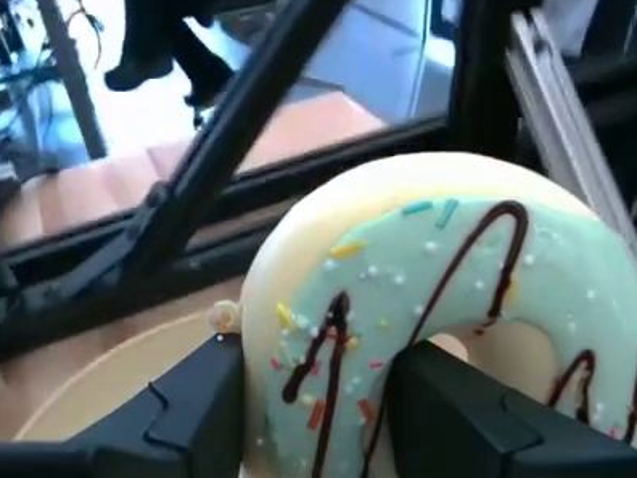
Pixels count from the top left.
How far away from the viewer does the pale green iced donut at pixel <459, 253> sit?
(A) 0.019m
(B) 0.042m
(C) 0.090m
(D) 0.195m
(C)
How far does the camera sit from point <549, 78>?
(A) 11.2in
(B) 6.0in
(A)
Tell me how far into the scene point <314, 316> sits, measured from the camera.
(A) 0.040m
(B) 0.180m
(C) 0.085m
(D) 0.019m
(C)
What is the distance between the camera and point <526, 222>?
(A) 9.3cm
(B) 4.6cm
(A)
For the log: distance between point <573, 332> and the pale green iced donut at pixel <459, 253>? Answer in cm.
2.9cm
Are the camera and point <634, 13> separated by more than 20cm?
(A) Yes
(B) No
(A)
